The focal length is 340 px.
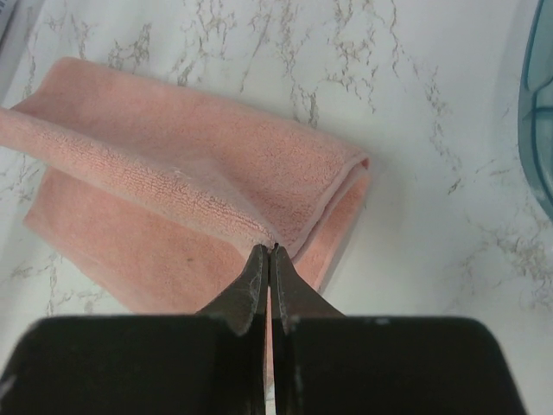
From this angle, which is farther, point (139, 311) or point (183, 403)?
point (139, 311)

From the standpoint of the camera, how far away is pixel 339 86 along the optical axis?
0.934ft

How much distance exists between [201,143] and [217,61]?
0.319 feet

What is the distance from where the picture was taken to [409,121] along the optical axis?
25.9cm

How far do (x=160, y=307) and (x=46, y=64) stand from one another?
372 millimetres

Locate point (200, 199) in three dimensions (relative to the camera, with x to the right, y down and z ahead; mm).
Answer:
(-39, -5, 176)

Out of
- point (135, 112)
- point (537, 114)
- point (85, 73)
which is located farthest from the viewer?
point (85, 73)

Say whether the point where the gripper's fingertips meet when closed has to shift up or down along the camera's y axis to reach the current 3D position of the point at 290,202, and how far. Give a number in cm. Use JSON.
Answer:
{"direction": "up", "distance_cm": 2.5}

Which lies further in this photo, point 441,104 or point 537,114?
point 441,104

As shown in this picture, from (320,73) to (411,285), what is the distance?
0.19 m

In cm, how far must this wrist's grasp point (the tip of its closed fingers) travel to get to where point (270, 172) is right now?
12.2

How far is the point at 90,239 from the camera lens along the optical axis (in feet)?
1.16

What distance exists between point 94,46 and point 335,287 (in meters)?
0.41

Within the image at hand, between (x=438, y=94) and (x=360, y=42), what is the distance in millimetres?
80

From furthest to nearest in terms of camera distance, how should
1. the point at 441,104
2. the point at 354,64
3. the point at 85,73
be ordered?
the point at 85,73
the point at 354,64
the point at 441,104

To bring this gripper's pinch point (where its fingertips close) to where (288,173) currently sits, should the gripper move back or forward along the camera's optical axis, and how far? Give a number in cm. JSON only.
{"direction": "forward", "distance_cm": 10.5}

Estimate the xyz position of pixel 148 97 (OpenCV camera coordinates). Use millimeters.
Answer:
(-129, -113, 341)

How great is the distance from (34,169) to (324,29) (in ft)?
1.27

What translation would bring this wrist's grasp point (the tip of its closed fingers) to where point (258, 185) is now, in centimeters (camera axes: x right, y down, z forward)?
(-1.0, -3.8, 10.9)

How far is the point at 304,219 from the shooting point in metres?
0.22

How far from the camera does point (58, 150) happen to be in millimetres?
246

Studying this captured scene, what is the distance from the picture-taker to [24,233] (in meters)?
0.41

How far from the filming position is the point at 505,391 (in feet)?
0.10

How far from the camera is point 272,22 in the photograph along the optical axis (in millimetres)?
319

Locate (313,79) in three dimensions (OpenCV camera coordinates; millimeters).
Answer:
(33, -112, 295)

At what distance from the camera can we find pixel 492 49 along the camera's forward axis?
0.801 feet

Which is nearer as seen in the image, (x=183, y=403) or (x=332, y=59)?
(x=183, y=403)
